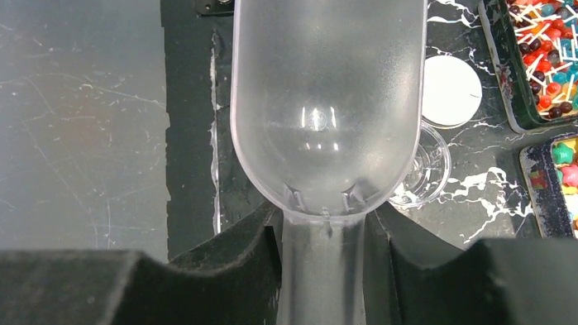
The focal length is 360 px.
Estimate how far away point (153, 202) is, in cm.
38.5
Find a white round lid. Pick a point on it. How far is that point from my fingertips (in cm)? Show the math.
Where the fingertips would meet: at (326, 188), depth: about 14.9 cm
White round lid: at (452, 93), depth: about 40.1 cm
Forward = object depth - fingertip depth = 40.1 - 14.9 = 25.2 cm
Right of the fingertips: about 13.9 cm
Down from the fingertips: about -7.5 cm
Total distance = sqrt(forward^2 + right^2 + down^2) = sqrt(25.2^2 + 13.9^2 + (-7.5)^2) = 29.7 cm
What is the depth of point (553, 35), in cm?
40.9
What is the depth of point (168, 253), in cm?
37.5
